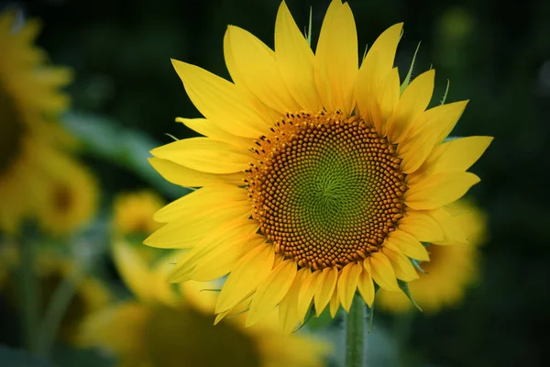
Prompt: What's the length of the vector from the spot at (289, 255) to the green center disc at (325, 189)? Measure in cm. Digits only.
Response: 5

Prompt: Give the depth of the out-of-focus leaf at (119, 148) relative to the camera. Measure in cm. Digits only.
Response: 105

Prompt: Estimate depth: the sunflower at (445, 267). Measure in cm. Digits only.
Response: 128

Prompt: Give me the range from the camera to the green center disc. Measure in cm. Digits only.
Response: 70

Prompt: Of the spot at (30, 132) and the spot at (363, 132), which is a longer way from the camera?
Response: spot at (30, 132)

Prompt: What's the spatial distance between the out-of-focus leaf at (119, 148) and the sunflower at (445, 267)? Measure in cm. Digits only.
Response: 43

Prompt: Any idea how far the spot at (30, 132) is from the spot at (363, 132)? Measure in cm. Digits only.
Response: 54

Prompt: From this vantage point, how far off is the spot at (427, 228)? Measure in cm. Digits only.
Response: 65

